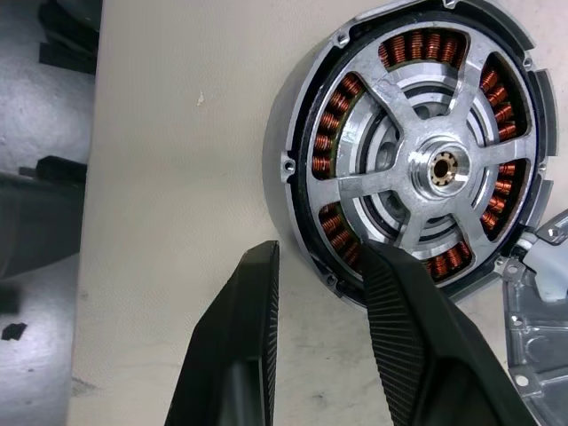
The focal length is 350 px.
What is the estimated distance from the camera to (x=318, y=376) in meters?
0.134

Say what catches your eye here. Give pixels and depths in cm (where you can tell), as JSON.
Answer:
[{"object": "motor housing", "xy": [286, 134]}, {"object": "spoked rotor", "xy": [439, 169], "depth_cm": 10.5}]

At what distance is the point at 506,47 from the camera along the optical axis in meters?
0.108

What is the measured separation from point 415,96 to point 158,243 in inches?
3.59

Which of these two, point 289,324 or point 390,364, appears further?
point 289,324

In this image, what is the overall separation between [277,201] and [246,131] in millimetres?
25

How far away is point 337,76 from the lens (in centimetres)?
9.8

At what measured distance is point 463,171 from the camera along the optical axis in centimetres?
10.5

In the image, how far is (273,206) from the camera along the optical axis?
11.9 cm

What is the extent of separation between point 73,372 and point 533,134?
0.170 m

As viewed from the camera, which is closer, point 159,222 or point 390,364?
point 390,364

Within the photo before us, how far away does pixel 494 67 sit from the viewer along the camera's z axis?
0.367ft

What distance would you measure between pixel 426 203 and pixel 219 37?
0.266 feet

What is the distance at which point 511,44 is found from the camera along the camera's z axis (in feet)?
0.357

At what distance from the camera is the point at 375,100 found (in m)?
0.101

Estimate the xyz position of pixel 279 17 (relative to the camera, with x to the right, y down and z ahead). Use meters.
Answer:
(0.000, -0.064, 0.112)

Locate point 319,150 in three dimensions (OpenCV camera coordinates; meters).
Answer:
(0.012, -0.019, 0.104)
